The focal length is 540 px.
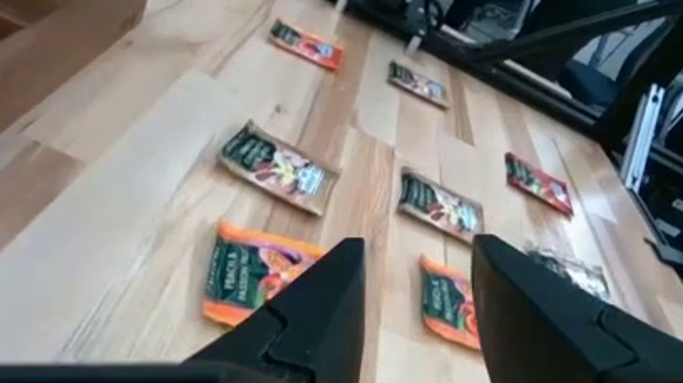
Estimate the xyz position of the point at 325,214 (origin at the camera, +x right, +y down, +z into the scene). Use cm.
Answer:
(-1.0, 1.5, 35.3)

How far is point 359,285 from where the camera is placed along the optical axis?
8.8 cm

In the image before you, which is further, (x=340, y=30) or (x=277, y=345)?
(x=340, y=30)

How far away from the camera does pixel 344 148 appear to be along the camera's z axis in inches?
16.87

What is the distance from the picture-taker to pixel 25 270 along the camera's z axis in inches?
9.22

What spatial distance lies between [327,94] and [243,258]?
0.24 metres

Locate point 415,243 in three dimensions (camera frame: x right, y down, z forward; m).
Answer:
(0.052, 0.035, 0.372)

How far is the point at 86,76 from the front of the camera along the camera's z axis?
35.5 centimetres

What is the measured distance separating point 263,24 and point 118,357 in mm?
402

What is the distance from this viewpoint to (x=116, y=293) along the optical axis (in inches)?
9.62

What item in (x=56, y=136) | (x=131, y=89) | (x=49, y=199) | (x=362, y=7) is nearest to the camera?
(x=49, y=199)

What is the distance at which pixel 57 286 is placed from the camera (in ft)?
0.77

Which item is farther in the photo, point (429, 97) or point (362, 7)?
point (362, 7)

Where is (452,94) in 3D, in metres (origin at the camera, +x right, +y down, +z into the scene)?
(0.135, -0.118, 0.646)

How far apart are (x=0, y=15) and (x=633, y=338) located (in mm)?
327

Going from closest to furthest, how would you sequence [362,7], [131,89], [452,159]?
[131,89] → [452,159] → [362,7]

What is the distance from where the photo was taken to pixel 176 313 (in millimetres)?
250

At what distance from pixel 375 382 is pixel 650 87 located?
654mm

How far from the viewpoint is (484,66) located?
742mm

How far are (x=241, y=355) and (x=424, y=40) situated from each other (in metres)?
0.71

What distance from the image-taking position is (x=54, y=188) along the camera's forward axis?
274 millimetres

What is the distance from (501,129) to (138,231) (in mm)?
466

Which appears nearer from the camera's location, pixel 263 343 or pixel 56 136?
pixel 263 343
